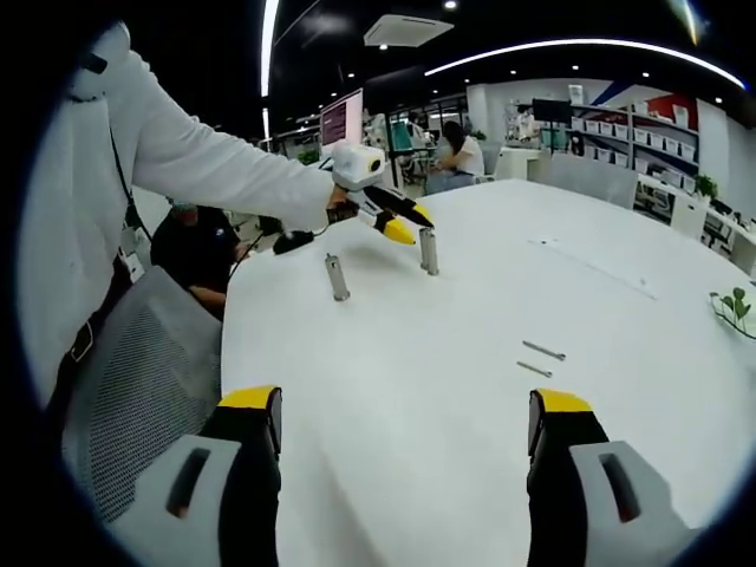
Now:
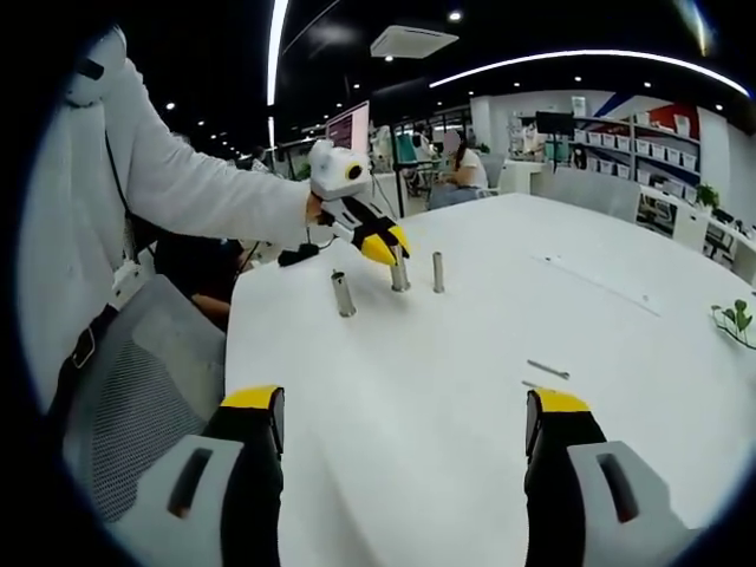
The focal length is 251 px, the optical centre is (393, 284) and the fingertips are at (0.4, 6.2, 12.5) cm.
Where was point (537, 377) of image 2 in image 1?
[533, 359]
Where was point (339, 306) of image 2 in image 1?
[334, 290]
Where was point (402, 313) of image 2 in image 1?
[397, 296]
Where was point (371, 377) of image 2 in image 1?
[366, 362]
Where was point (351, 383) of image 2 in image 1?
[346, 369]
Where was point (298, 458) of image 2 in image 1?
[295, 452]
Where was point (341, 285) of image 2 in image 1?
[335, 269]
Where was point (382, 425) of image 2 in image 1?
[378, 413]
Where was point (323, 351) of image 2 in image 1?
[318, 337]
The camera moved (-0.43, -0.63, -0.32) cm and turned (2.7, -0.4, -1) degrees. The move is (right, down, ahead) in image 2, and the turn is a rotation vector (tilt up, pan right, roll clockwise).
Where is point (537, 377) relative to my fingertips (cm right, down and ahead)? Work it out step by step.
Match in image 1: (533, 359)
Lens distortion: too large to triangulate
Depth by eye ≈ 21.6 cm
Right of the camera ≈ 15.0 cm
Down from the camera ≈ 9.7 cm
Offset = (right, down, depth) - fingertips = (15.0, 9.7, 21.6) - (0.4, 6.2, 12.5) = (14.6, 3.5, 9.1) cm
Is that point where the fingertips would close? no
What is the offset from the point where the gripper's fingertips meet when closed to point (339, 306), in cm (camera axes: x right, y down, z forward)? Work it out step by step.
Match in image 1: (334, 290)
Lens distortion: small
With the camera's turn undone = (334, 290) rotated by (-2.7, 0.4, 1) degrees = (336, 301)
Disparity in y = 301 - 306 = -5 px, too small to triangulate
Depth by eye ≈ 36.0 cm
Right of the camera ≈ -7.9 cm
Down from the camera ≈ 3.2 cm
Offset = (right, down, depth) - fingertips = (-7.9, 3.2, 36.0) - (0.4, 6.2, 12.5) = (-8.3, -3.0, 23.5) cm
Is that point where the fingertips would close? no
